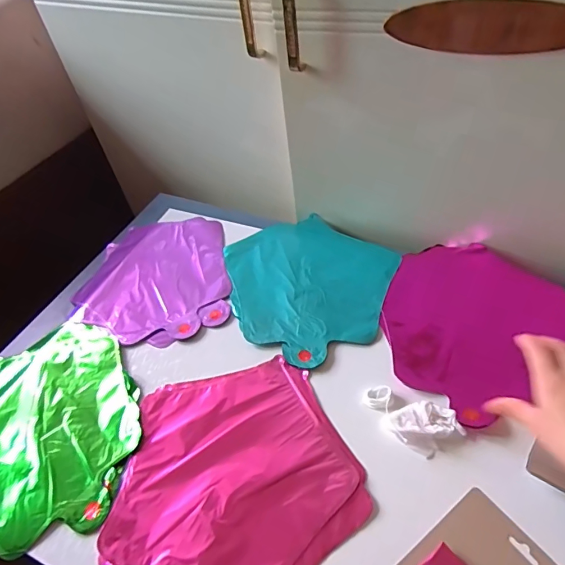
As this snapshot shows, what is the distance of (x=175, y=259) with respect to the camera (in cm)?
66.8

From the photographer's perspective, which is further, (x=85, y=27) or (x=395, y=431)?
(x=85, y=27)

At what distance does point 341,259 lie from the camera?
64.1cm

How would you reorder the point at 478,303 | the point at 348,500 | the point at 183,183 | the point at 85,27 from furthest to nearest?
the point at 183,183, the point at 85,27, the point at 478,303, the point at 348,500

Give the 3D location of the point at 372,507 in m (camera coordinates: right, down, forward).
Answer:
(0.085, 0.211, 0.414)

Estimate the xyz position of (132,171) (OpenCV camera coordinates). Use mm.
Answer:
(-370, -274, 1086)

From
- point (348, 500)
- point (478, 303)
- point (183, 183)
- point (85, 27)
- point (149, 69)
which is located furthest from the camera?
point (183, 183)

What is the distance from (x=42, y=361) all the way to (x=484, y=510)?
21.30 inches

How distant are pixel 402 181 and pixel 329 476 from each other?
433 millimetres

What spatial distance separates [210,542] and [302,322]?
0.260 metres

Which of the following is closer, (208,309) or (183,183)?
(208,309)

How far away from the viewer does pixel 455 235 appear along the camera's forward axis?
65.5cm

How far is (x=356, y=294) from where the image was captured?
1.913 feet

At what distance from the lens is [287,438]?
462 mm

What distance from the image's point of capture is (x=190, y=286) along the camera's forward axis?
62.3 cm

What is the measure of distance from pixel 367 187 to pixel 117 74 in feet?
2.291

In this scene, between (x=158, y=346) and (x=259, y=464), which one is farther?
(x=158, y=346)

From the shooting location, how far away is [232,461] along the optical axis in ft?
1.477

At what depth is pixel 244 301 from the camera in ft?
1.950

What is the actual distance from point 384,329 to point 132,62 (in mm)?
898

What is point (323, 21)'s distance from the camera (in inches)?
19.65

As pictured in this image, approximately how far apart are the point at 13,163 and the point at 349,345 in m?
1.001

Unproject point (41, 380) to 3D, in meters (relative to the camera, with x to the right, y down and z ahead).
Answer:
(-0.304, 0.124, 0.556)
